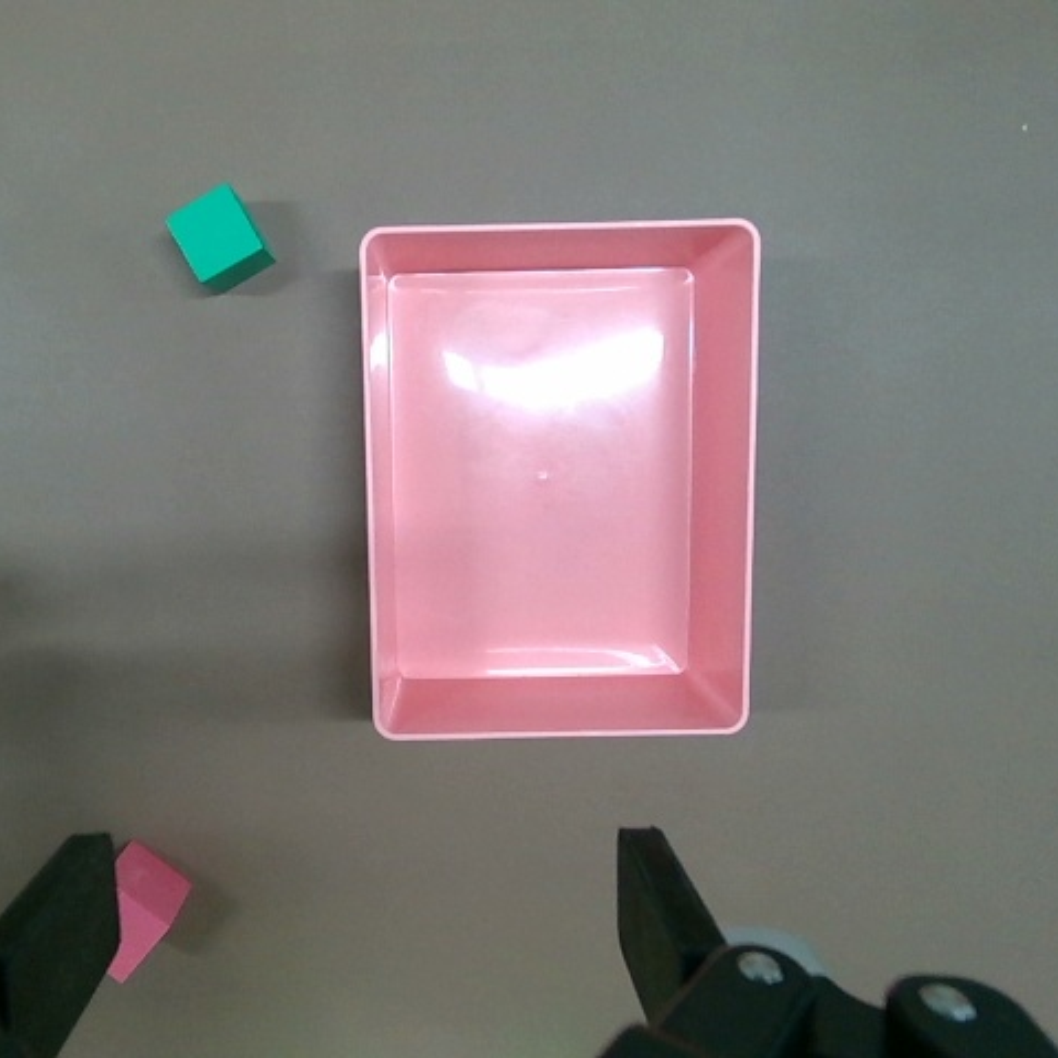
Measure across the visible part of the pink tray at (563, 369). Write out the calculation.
Physical span ~ 32.5 cm
Edges: (559, 226), (568, 735)
Apparent span = sqrt((568 - 559)**2 + (735 - 226)**2) = 509 px
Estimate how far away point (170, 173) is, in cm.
60.4
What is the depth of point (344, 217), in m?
0.605
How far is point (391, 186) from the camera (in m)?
0.602
